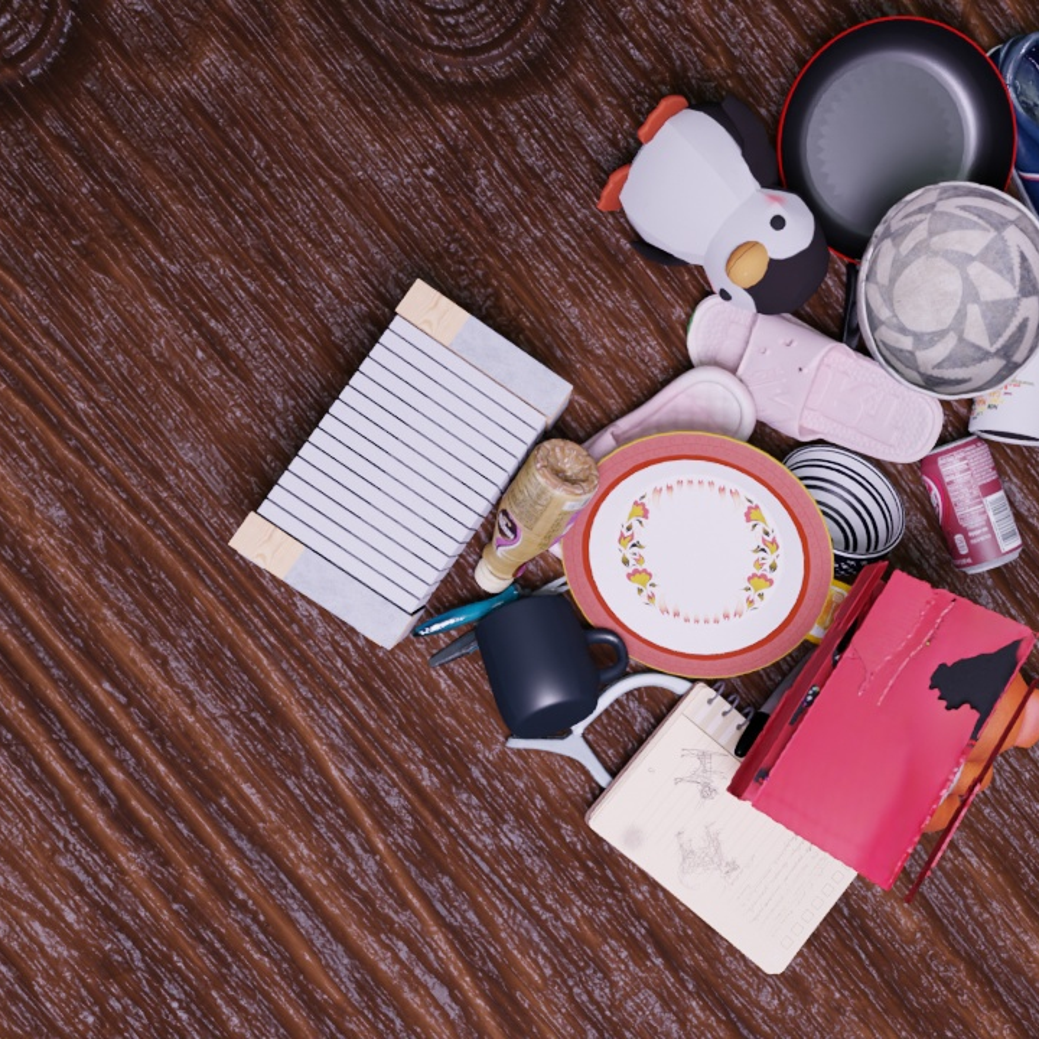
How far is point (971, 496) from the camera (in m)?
1.149
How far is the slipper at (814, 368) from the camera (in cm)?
114.1
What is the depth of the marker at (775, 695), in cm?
115.2
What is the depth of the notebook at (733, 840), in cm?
115.3
